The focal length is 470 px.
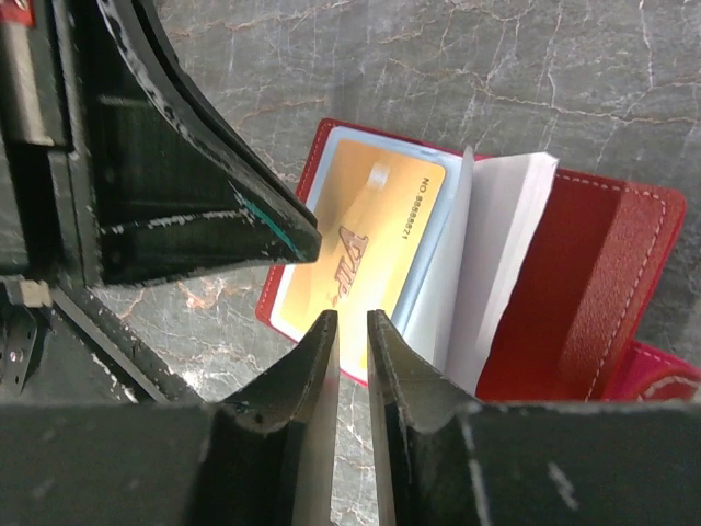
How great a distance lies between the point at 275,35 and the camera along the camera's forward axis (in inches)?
10.02

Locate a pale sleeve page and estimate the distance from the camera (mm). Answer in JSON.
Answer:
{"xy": [492, 252], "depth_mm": 146}

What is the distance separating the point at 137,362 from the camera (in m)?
0.31

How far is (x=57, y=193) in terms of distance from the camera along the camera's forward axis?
130mm

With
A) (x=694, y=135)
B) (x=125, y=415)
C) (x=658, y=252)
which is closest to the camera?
(x=125, y=415)

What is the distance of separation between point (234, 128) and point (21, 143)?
0.15 m

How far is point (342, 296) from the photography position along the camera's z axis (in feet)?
0.65

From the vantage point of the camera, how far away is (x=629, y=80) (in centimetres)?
15.4

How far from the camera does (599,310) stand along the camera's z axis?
12.6cm

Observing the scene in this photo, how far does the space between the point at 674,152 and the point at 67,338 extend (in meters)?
0.39

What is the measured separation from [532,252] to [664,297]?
0.04 m

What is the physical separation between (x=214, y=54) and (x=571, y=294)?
0.25 metres

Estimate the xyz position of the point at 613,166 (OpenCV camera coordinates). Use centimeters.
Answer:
(8.7, -3.2, 15.4)

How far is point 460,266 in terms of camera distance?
0.525 feet

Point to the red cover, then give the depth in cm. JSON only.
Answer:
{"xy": [596, 285], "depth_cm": 12.7}

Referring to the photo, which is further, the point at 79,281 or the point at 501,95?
the point at 501,95

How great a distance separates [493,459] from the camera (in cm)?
3.1

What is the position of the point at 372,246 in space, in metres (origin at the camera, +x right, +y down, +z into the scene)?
(0.009, -0.007, 0.190)

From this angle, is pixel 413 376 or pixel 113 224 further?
pixel 113 224
